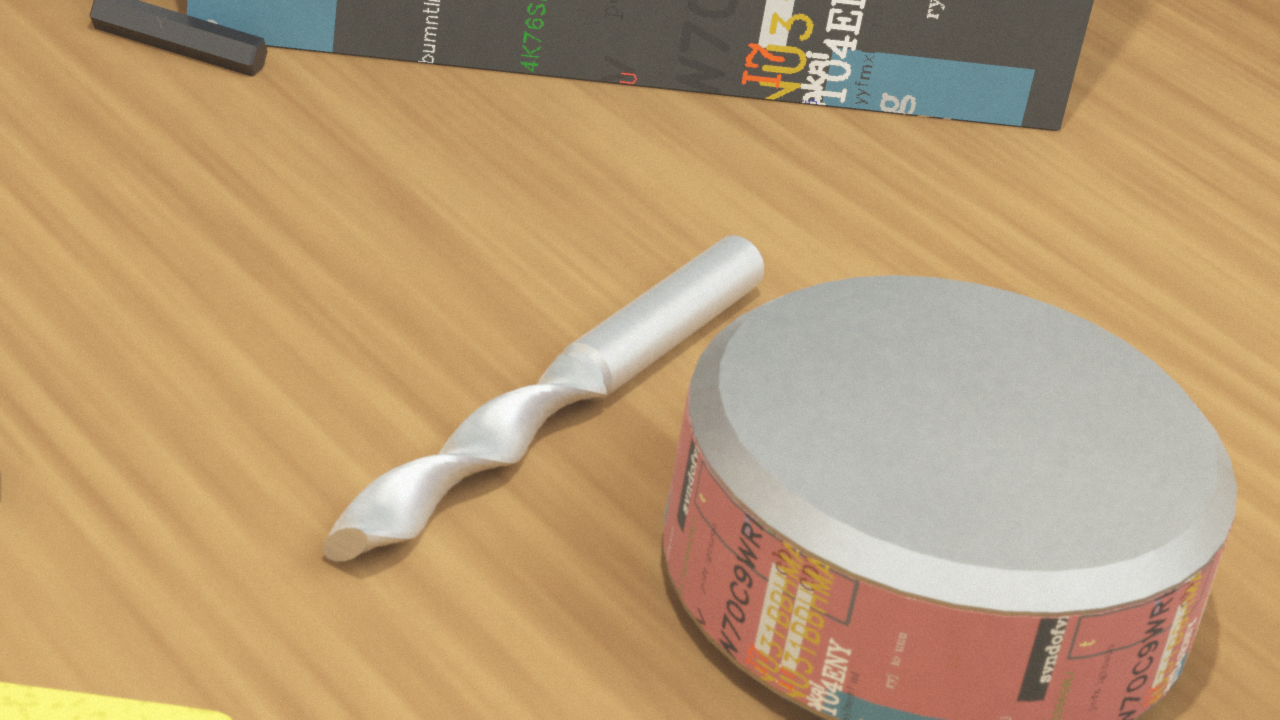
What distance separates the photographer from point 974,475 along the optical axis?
387mm

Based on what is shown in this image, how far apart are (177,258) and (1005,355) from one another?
151 mm

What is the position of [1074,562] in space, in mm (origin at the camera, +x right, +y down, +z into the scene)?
(62, 29, 373)

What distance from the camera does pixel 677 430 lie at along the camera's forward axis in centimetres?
44.7

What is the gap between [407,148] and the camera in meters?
0.514

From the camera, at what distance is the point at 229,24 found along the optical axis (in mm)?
536

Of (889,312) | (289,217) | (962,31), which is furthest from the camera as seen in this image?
(962,31)

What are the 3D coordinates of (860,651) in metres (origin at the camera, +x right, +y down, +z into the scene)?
(0.032, 0.042, 0.376)

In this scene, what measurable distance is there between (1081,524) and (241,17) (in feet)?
0.761

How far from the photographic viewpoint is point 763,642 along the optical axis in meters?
0.386

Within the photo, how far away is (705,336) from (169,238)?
9.8cm

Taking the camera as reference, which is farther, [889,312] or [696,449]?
[889,312]

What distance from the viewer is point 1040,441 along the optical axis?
1.302 feet

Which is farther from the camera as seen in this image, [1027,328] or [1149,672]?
[1027,328]

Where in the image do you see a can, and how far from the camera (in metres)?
[944, 506], 0.379 metres

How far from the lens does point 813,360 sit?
0.406 m

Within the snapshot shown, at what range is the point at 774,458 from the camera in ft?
1.258
